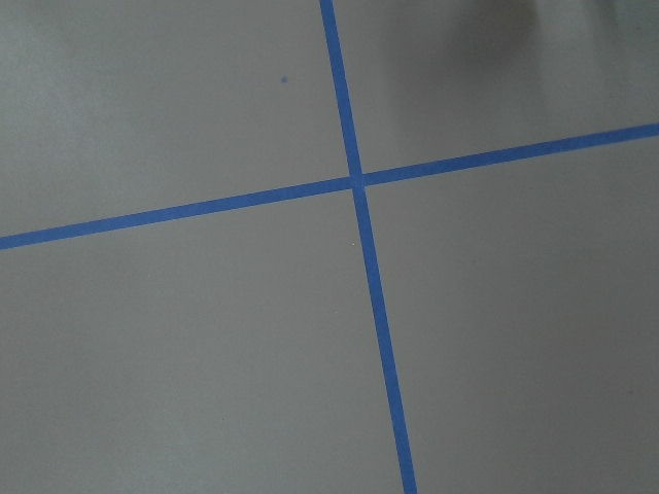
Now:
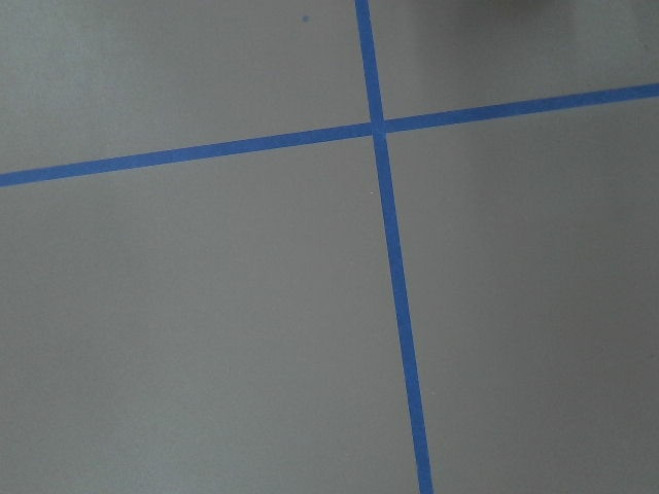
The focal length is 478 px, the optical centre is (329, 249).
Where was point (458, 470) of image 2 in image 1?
out of view
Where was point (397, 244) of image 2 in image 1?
[380, 292]
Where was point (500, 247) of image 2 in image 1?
[479, 292]
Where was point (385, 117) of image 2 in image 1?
[363, 171]
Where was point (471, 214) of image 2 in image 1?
[449, 261]
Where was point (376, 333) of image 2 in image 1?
[363, 379]
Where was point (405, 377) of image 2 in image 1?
[392, 421]
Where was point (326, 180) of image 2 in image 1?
[310, 233]
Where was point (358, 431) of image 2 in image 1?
[349, 475]
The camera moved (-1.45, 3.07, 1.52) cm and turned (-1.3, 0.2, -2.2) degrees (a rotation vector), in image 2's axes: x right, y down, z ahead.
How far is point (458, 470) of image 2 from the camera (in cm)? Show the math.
Match in image 1: out of view, so can't triangulate
Depth ≈ 35.9 cm
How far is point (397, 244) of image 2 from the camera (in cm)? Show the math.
Match in image 1: (380, 292)
Lens distortion: small
Corrected for the turn = (380, 292) rotated by (1.3, -0.2, 2.2) degrees = (377, 283)
Disparity in y = 283 - 244 = 39 px
Pixels from centre = 283 - 249 = 34 px
Depth = (focal length × move down - pixels from centre × move ahead) / disparity = (478 × 3.07 - 34 × 1.52) / 39 = (1467.46 - 51.68) / 39 = 1415.78 / 39 = 36.3 cm
